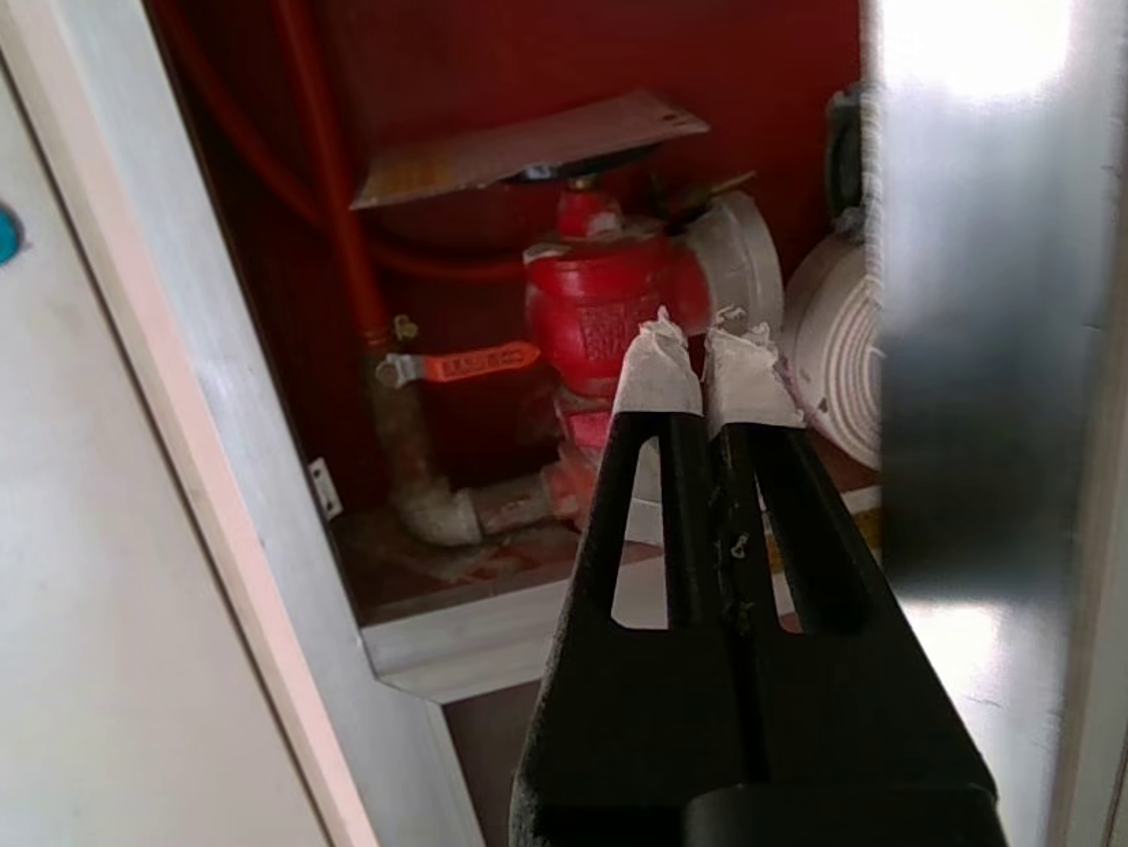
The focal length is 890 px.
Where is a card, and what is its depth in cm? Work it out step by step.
Location: (525, 148)
Edges: (363, 183), (687, 111)
Size in pixels = sqrt((687 - 363)^2 + (183 - 111)^2) = 332 px
Physical size ≈ 19.7 cm
Distance from the camera = focal length * physical size / size in pixels = 890 * 19.7 / 332 = 52.8 cm
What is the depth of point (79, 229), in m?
0.627
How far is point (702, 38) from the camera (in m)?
0.602
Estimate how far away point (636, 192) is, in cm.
62.1
